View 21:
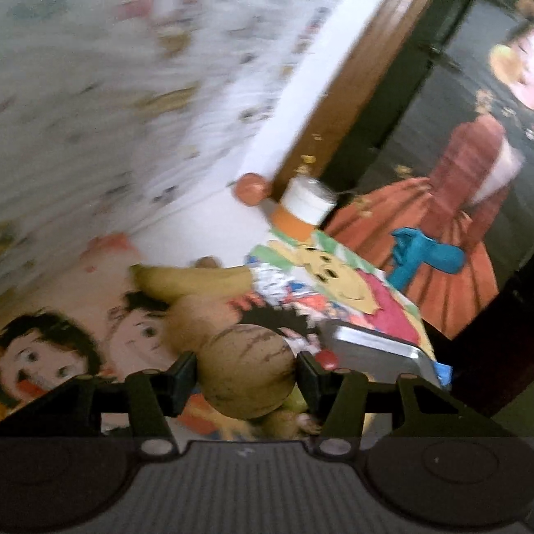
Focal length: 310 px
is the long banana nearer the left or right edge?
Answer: Left.
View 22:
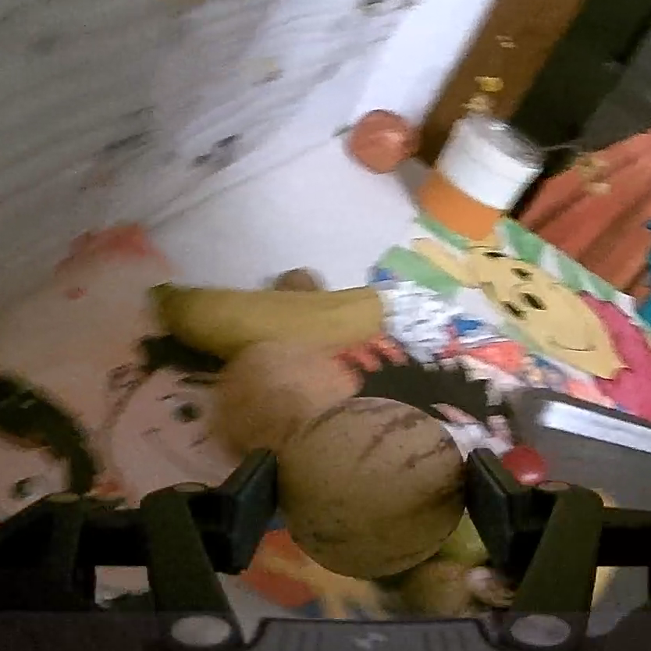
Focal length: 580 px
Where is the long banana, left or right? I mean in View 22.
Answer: Left.
